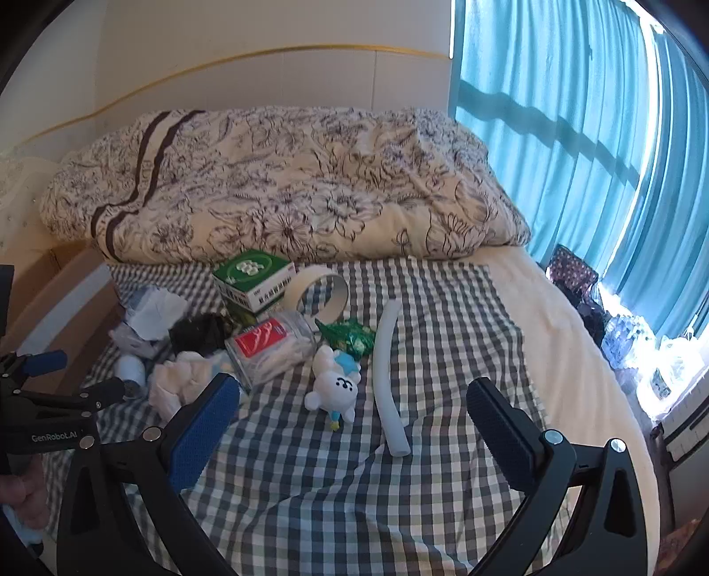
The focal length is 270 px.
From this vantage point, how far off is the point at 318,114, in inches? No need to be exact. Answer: Close to 25 inches.
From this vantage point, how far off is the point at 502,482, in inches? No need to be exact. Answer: Close to 7 inches.
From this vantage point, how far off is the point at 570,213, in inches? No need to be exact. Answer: Close to 49 inches.
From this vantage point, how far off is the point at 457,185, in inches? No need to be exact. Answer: Close to 17 inches.
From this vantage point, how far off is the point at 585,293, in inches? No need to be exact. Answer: Close to 49 inches.
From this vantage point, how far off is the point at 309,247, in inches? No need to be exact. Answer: Close to 18 inches.
